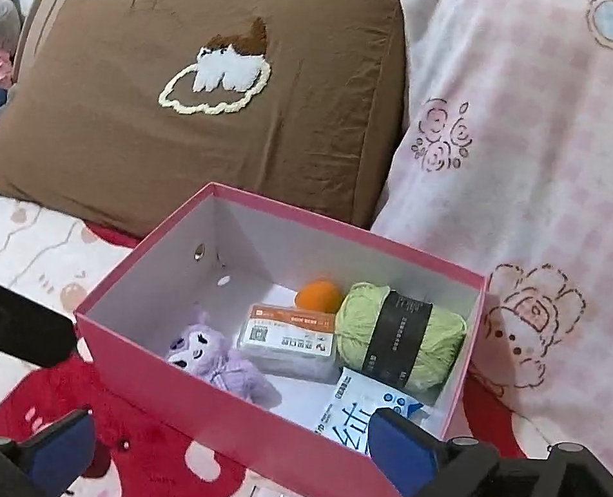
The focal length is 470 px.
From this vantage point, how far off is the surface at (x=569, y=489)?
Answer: ~74 millimetres.
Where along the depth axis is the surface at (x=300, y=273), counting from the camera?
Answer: ~483 millimetres.
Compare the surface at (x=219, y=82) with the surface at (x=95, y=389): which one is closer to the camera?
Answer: The surface at (x=95, y=389).
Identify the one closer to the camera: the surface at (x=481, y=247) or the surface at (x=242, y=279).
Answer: The surface at (x=481, y=247).
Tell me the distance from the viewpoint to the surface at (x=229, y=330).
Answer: ~458 millimetres.
